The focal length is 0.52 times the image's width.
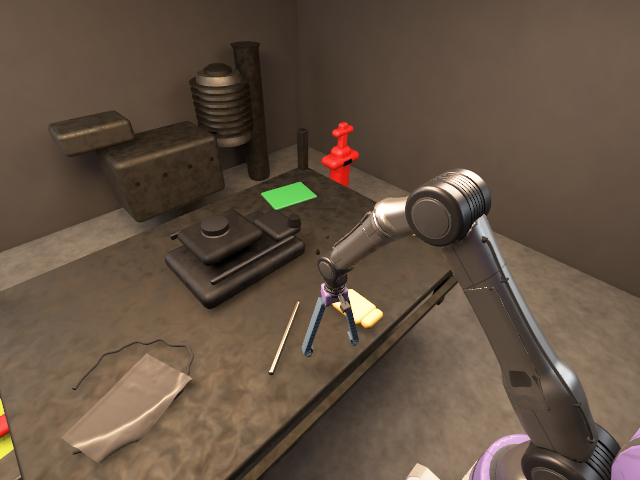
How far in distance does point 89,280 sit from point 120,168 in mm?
1203

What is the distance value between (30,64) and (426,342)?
349.9 centimetres

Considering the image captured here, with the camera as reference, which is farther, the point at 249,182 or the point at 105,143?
the point at 249,182

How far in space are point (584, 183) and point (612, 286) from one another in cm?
88.9

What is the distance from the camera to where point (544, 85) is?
2.516 m

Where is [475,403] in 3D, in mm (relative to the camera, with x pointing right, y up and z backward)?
(909, -956, -2007)

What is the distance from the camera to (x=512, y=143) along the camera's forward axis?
9.331 feet

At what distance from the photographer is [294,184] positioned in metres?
2.310

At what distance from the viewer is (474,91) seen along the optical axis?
2882 mm

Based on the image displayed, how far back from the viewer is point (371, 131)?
3848 millimetres

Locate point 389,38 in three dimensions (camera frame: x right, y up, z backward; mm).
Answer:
(652, 1890, -3221)

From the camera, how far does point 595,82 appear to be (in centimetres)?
230.6

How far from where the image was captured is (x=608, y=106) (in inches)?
91.00

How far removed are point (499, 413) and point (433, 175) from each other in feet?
7.455

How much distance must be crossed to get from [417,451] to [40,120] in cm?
355.3

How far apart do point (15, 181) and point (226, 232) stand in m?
2.424

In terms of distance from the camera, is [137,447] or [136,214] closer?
[137,447]

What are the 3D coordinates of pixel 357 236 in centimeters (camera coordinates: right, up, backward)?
(9.2, 0.9, -83.8)

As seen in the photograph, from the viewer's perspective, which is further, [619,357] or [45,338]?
[619,357]

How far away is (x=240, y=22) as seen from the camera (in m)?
3.482

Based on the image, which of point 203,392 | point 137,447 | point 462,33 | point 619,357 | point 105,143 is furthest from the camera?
point 462,33

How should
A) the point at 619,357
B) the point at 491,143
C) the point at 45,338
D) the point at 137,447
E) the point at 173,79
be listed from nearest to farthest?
the point at 137,447 → the point at 45,338 → the point at 619,357 → the point at 491,143 → the point at 173,79

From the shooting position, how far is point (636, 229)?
249.2 centimetres
